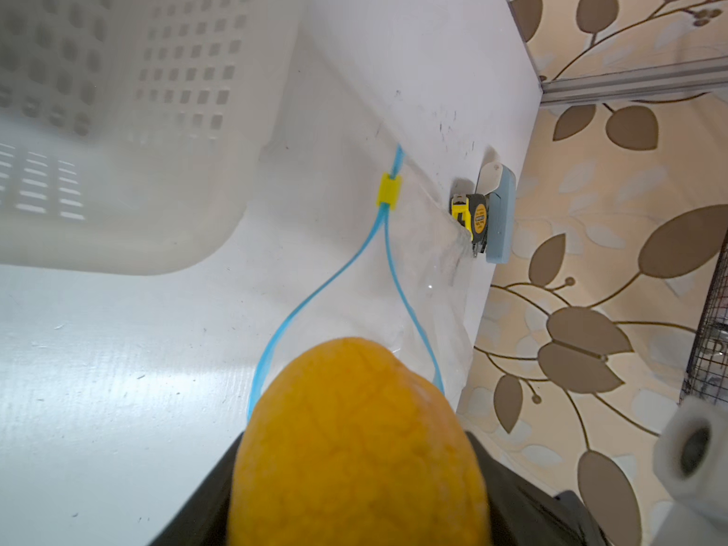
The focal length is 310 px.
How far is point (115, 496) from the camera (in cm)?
22.5
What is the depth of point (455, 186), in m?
0.468
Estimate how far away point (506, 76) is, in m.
0.511
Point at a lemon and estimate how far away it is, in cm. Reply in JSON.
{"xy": [359, 444], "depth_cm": 5.8}
